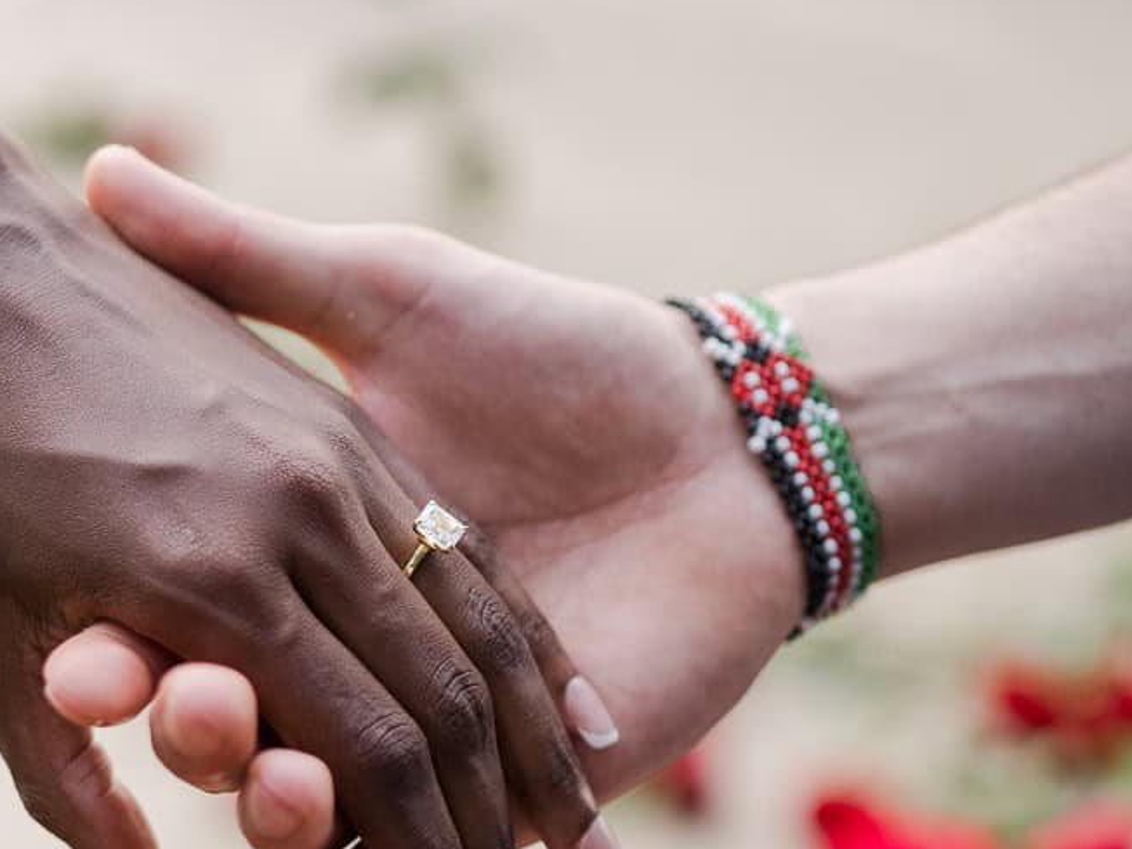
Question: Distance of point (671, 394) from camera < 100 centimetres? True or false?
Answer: true

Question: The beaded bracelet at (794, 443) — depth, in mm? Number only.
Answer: 601

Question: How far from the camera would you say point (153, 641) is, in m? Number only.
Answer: 0.536

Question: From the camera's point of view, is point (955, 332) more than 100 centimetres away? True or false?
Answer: false

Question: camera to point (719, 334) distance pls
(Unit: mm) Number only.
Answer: 612

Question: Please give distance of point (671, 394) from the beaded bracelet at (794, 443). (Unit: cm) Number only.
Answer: 2.7

